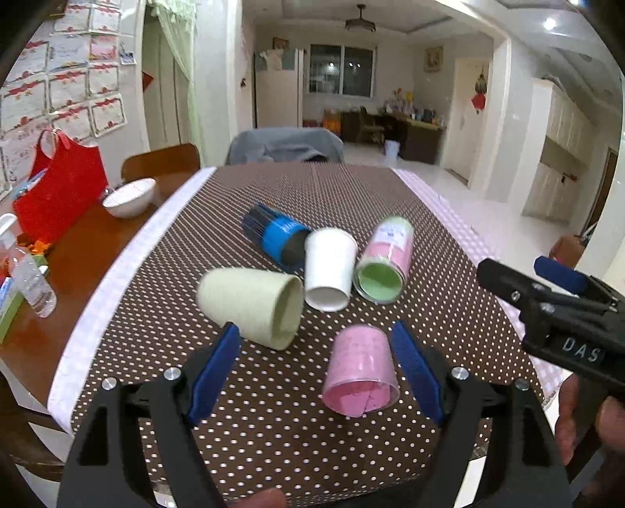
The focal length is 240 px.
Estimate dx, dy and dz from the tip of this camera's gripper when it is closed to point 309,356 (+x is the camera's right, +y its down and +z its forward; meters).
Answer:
(-0.005, 0.068, 0.115)

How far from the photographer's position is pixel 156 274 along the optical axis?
1.090 feet

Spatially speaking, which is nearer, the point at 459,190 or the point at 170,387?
the point at 170,387

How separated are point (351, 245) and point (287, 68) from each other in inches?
151.27

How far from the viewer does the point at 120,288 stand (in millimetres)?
300

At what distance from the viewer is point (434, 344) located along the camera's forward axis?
0.255 meters

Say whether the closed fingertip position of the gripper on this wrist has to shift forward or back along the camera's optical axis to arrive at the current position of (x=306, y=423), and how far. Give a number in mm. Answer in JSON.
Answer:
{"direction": "forward", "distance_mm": 56}

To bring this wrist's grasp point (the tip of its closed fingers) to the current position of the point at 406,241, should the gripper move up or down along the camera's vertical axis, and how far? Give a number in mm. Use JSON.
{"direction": "up", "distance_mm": 63}

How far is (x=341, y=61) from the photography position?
3588 millimetres

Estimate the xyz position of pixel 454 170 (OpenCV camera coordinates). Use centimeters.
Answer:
(244.0, -158.5, 345.3)

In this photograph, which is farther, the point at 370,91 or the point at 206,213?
the point at 370,91

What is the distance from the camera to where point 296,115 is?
3.299 meters

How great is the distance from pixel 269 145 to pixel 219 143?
61.02 inches

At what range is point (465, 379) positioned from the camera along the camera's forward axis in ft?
0.219

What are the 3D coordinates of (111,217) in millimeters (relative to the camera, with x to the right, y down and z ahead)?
(-579, -125, 495)

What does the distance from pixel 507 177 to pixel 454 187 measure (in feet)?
2.825

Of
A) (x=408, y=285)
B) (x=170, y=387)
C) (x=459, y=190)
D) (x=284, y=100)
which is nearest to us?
(x=170, y=387)

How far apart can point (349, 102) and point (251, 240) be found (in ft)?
16.637

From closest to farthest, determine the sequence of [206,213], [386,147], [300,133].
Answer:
[206,213], [300,133], [386,147]

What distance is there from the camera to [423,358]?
8.3cm

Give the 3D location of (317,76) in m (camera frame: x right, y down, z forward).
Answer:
(0.059, -3.748, 3.798)

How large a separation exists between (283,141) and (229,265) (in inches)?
30.68

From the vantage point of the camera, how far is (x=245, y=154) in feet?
3.049

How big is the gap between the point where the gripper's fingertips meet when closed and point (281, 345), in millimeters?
129

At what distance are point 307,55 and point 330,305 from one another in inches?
205.58

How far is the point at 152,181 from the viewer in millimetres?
535

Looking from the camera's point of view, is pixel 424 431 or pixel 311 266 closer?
pixel 424 431
